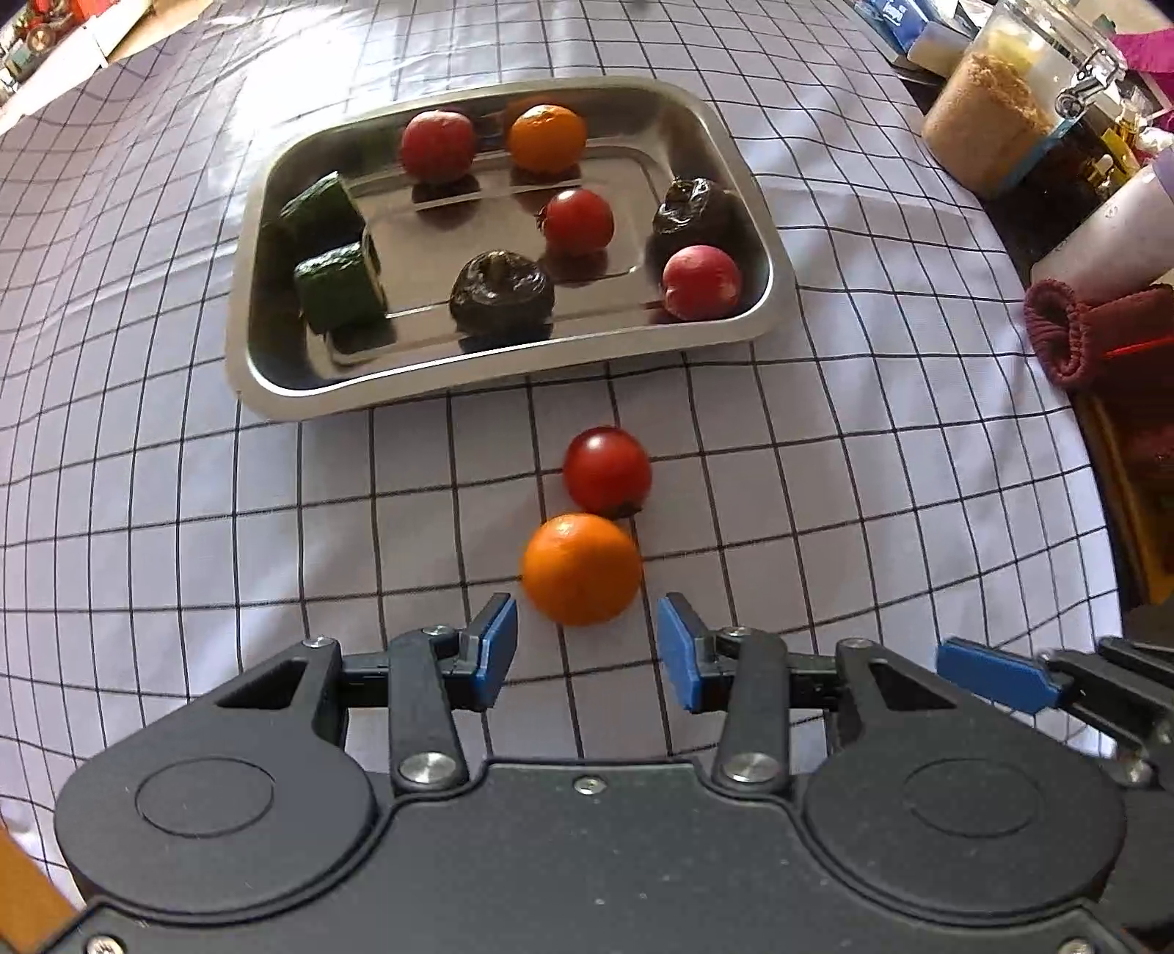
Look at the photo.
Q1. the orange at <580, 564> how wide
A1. About 4.2 cm.

